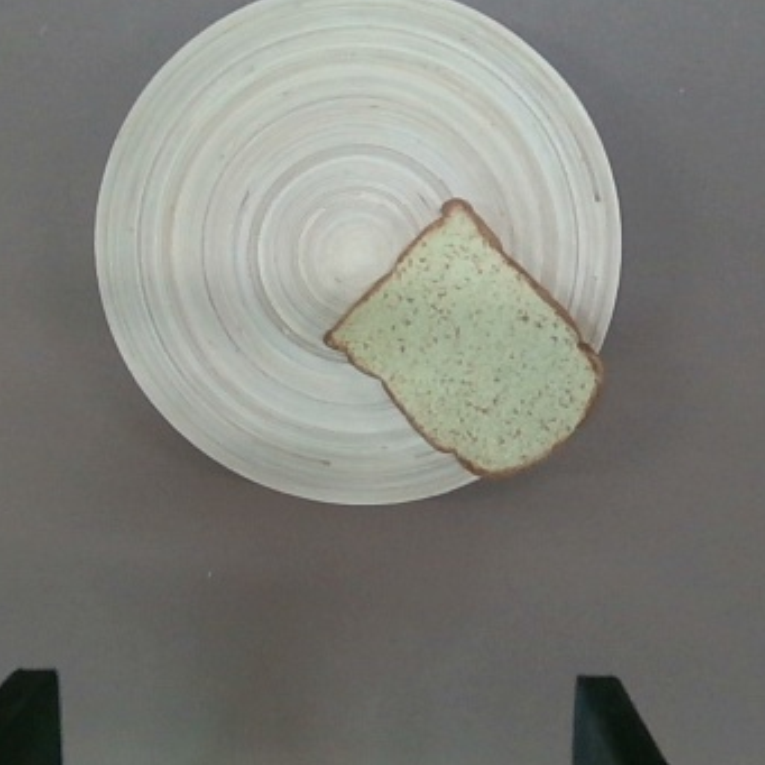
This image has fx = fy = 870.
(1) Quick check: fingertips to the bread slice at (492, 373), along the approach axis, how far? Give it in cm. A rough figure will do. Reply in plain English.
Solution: The along-axis distance from the fingertips to the bread slice at (492, 373) works out to 34 cm.
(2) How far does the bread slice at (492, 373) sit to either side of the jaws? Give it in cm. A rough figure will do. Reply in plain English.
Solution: The TCP must translate sideways to align with the bread slice at (492, 373), by 8 cm right.
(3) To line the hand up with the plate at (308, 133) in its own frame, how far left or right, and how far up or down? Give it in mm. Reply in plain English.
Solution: Aligning the claw with the plate at (308, 133) in the end effector's frame takes 30 mm left and 163 mm up.
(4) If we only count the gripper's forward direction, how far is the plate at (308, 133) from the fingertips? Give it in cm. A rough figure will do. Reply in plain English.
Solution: The axial distance from the jaws to the plate at (308, 133) is 35 cm.
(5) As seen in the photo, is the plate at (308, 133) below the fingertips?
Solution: No.
